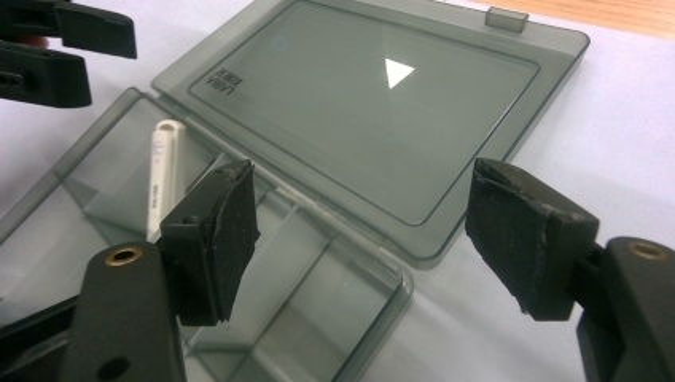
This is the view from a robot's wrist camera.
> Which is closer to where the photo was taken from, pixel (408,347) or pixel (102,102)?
Pixel (408,347), by the look of it.
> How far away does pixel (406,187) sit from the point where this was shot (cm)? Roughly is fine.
Estimated at 17cm.
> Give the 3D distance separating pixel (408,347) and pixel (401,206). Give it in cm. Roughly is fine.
They're about 6cm apart.
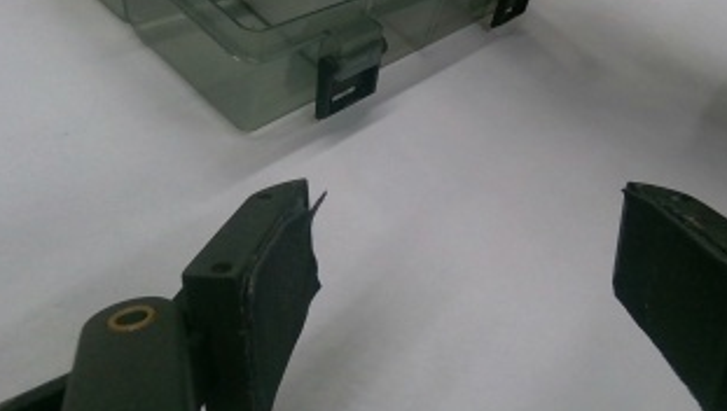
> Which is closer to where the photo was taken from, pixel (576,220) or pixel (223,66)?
Pixel (223,66), by the look of it.
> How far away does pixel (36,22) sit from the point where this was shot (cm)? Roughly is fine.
Estimated at 19cm.
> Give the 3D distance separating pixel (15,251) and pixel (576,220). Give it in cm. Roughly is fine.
They're about 18cm apart.
